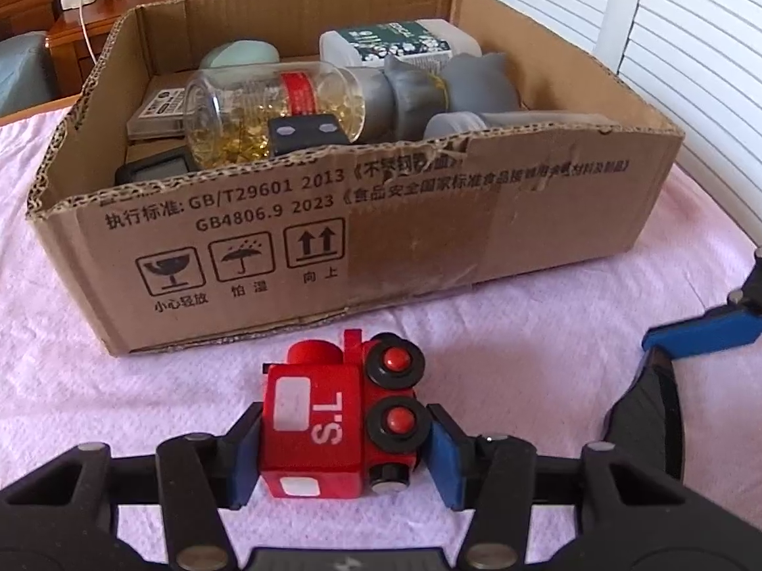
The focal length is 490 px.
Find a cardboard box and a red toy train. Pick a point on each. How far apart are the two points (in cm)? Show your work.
Cardboard box: pixel (332, 232), depth ≈ 15.7 cm
Red toy train: pixel (343, 418), depth ≈ 13.5 cm
Gap in the image plane ≈ 5.5 cm
Depth gap = 15.7 - 13.5 = 2.2 cm
Straight-line distance = √(gap in the image plane² + depth gap²) = √(5.5² + 2.2²) = 5.9 cm
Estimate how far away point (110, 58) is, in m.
0.213
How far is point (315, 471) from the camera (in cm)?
12.7
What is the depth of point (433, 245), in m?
0.175
